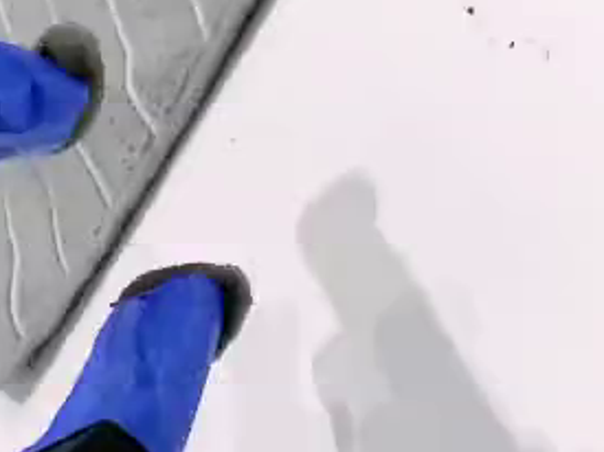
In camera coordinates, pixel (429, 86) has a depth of 12.6 cm.
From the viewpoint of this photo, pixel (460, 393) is 11.6 cm away.
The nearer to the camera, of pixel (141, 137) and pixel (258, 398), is pixel (258, 398).
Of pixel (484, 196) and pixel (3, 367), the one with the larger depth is pixel (3, 367).
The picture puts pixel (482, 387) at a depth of 11.3 cm.
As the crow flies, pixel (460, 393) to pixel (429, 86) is 3.8 cm.
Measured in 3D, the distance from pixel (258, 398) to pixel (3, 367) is 10.3 cm.
